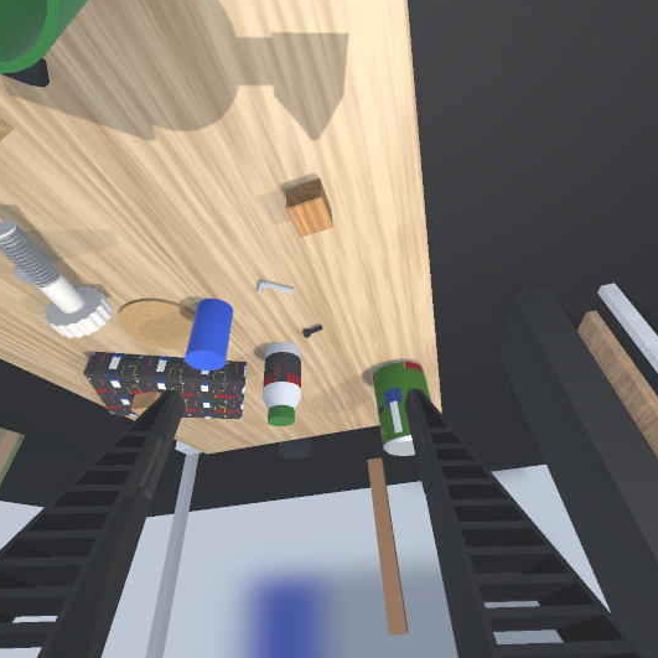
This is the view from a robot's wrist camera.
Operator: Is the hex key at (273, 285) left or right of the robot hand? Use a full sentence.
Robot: Relative to my fingers, the hex key at (273, 285) is on my left.
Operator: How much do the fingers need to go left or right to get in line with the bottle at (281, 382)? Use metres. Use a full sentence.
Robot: The left/right displacement of the bottle at (281, 382) relative to the tool tip is 0.039 m left.
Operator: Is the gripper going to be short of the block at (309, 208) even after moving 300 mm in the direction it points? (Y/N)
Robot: N
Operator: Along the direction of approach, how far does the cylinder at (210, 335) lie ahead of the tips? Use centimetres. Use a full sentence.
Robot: In the pointing direction, the distance still to close between the jaws and the cylinder at (210, 335) is 15.0 cm.
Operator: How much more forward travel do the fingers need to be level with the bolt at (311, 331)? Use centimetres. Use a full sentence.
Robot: In the pointing direction, the distance still to close between the jaws and the bolt at (311, 331) is 20.3 cm.
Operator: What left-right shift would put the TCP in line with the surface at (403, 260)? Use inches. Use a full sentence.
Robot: In the left-right direction, the surface at (403, 260) is displaced from the claw by 3.4 in right.
